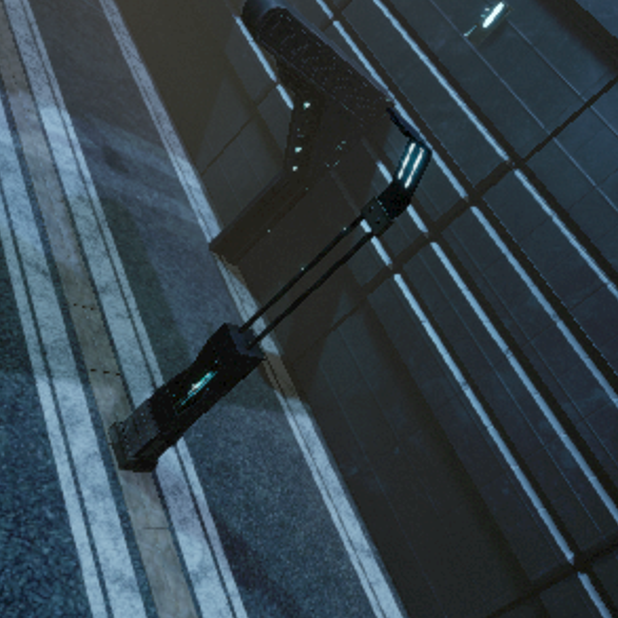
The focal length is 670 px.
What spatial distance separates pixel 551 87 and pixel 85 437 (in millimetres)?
9450

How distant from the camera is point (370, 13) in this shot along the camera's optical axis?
1451cm

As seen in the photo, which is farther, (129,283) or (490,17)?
(490,17)

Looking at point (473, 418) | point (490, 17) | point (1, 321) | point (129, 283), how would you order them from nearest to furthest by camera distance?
point (1, 321) < point (473, 418) < point (129, 283) < point (490, 17)

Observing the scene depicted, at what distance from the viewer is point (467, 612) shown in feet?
34.7

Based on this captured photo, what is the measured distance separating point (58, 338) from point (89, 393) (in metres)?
0.95

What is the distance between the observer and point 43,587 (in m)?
7.06

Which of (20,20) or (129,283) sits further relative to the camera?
(20,20)

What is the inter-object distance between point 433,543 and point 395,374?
305 cm

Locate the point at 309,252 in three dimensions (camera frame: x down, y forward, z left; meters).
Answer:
(-1.18, 14.41, -0.02)

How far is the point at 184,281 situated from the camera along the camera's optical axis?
1330 cm

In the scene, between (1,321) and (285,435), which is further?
(285,435)

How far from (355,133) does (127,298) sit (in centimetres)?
558

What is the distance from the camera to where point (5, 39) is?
1460cm

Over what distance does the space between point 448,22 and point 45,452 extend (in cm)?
1079

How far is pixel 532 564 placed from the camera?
32.5 feet

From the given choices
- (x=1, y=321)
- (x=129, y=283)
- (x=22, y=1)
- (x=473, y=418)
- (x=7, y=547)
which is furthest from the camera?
(x=22, y=1)

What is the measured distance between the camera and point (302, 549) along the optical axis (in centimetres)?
1043

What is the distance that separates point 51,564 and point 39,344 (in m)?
3.20

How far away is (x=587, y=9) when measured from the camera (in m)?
11.4

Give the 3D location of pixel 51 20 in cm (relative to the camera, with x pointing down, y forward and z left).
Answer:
(-699, 1706, 622)

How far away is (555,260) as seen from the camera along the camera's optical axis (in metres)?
10.8

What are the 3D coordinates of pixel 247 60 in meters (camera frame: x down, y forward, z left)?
(-5.99, 16.71, 1.45)
